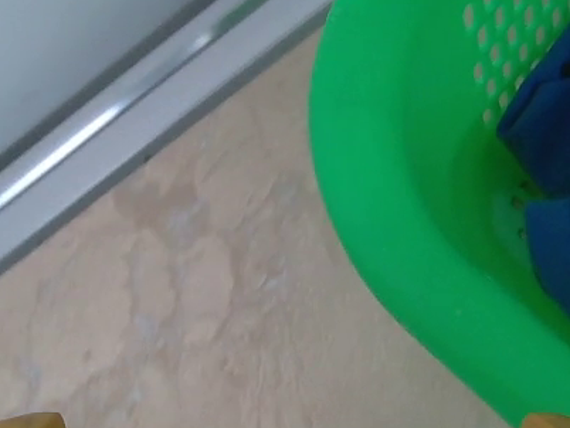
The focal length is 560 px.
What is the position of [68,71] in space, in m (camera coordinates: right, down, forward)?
(-0.119, -0.078, 0.310)

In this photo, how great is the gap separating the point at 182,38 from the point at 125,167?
0.230 feet

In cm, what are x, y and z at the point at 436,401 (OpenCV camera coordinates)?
(5.1, 6.3, 18.5)

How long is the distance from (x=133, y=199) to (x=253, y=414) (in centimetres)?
10.2

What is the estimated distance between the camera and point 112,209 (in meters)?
0.24

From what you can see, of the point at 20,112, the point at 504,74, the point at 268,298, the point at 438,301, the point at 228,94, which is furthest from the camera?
the point at 20,112

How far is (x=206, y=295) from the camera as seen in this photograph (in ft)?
0.71

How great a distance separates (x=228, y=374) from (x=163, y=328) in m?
0.03

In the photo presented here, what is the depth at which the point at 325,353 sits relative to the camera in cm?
19.9

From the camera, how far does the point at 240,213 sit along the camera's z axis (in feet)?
0.73

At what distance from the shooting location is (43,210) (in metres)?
0.25

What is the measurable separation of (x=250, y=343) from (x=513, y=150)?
116 millimetres

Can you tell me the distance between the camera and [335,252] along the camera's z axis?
0.683 feet

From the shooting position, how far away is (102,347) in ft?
0.73

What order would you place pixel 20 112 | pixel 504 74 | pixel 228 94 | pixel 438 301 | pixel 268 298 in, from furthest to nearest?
1. pixel 20 112
2. pixel 228 94
3. pixel 268 298
4. pixel 504 74
5. pixel 438 301

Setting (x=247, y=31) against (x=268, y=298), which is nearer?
(x=268, y=298)

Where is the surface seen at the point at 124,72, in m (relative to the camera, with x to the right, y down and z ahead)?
(-0.084, -0.074, 0.296)

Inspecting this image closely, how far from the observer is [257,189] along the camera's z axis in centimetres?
22.3

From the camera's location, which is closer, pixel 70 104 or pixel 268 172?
pixel 268 172

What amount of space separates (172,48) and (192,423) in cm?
16.8

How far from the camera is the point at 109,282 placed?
0.23 m

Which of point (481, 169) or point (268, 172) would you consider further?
point (268, 172)

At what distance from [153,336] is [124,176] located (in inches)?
2.80
